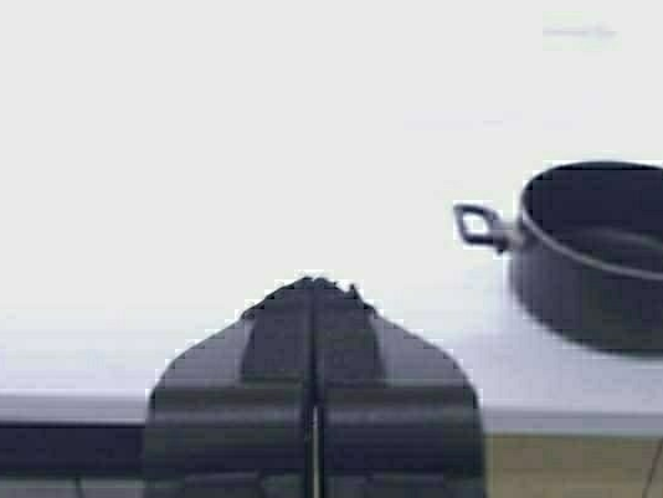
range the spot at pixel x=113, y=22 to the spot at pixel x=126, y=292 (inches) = 17.5
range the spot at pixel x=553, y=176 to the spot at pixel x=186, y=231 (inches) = 16.0
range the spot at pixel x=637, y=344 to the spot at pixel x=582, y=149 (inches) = 18.1
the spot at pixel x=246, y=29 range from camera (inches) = 43.7
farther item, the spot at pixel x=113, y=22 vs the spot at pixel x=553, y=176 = spot at pixel x=113, y=22
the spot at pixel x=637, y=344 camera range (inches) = 29.2
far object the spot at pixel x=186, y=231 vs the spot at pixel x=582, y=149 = spot at pixel x=582, y=149
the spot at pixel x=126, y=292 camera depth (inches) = 33.0
